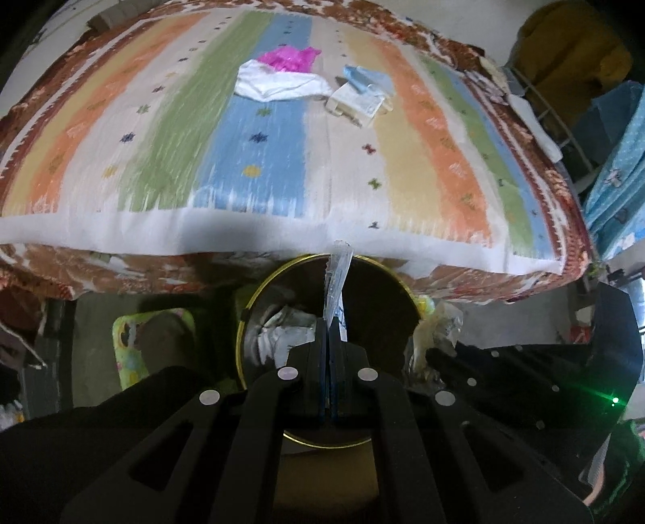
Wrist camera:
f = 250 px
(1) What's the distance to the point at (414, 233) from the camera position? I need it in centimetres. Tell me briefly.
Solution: About 30.4 centimetres from the camera.
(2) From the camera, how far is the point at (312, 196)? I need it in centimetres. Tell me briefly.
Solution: 26.1 centimetres or so.
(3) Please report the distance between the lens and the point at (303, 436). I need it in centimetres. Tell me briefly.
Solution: I'd estimate 23.6 centimetres.
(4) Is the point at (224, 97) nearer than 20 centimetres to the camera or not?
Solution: No
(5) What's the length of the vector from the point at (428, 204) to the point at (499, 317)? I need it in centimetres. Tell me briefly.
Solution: Around 112.2 centimetres, point to point.
